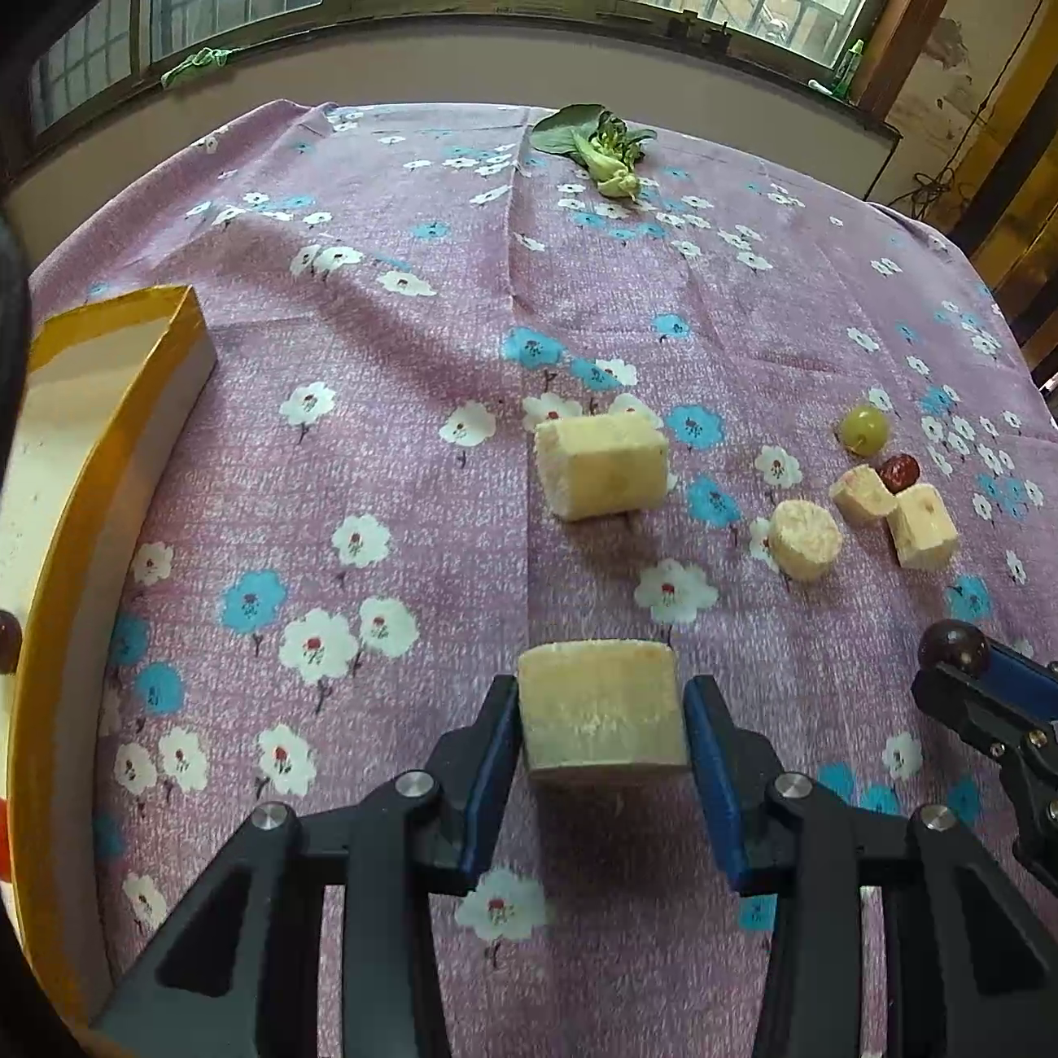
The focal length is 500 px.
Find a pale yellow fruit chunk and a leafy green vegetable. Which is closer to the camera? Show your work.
Pale yellow fruit chunk: pixel (599, 707), depth ≈ 9.8 cm
Leafy green vegetable: pixel (603, 148), depth ≈ 29.7 cm
Compare the depths: 9.8 < 29.7
Closer to the camera: pale yellow fruit chunk
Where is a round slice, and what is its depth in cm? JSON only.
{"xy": [805, 538], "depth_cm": 17.3}
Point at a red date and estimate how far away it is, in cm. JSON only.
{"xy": [900, 471], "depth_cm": 19.9}
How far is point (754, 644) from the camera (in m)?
0.162
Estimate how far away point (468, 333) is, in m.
0.175
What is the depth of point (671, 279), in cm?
24.2
